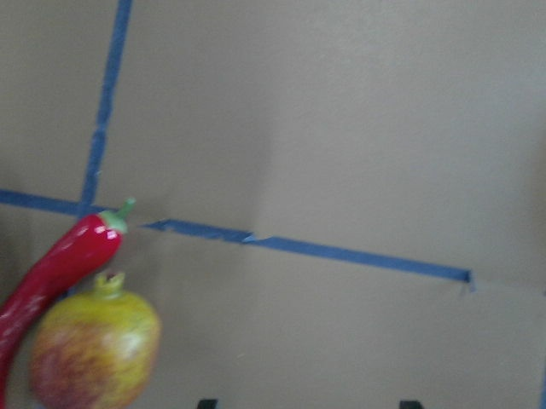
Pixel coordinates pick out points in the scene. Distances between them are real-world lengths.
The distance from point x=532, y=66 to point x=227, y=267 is 30.9 cm.
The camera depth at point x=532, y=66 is 33.6 cm.
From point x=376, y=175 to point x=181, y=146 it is 15.6 cm.
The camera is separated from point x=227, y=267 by 30.4 cm.
